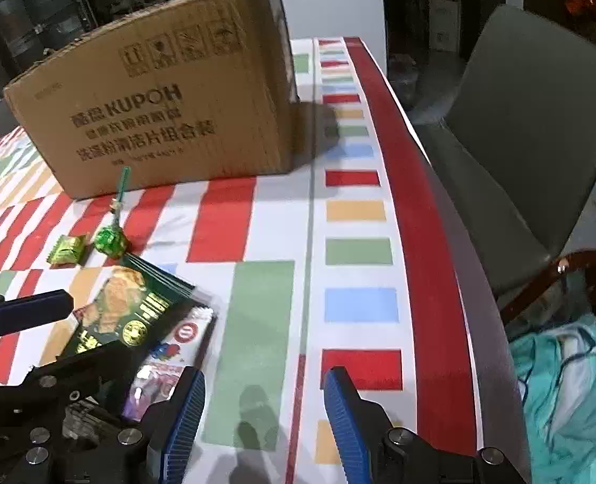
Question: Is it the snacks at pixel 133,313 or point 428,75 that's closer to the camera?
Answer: The snacks at pixel 133,313

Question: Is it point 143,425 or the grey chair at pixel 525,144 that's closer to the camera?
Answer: Point 143,425

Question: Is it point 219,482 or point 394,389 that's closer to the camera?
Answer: Point 219,482

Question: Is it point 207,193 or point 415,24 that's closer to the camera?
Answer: Point 207,193

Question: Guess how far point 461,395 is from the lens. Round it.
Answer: 5 inches

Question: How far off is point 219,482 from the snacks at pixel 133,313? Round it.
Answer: 4 inches

